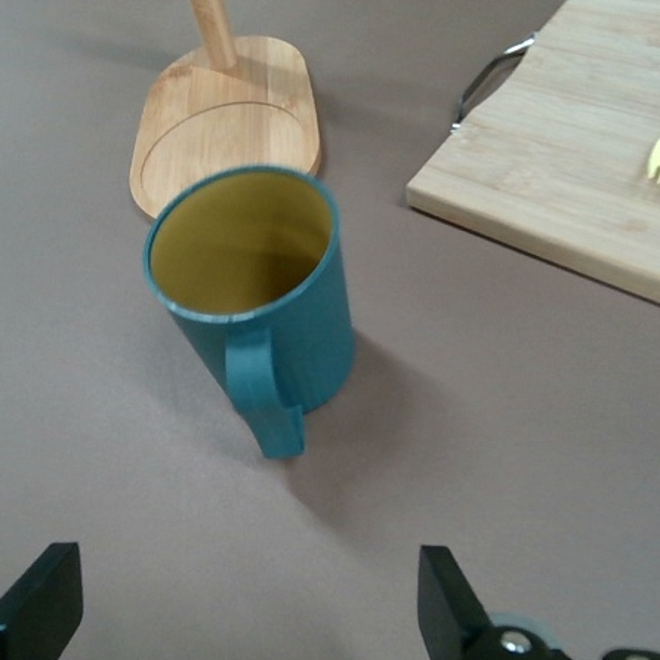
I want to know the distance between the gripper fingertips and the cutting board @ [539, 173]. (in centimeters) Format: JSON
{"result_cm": 28.2}
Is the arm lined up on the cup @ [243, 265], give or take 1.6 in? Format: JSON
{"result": false}
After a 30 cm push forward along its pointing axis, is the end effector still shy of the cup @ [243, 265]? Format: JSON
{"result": false}
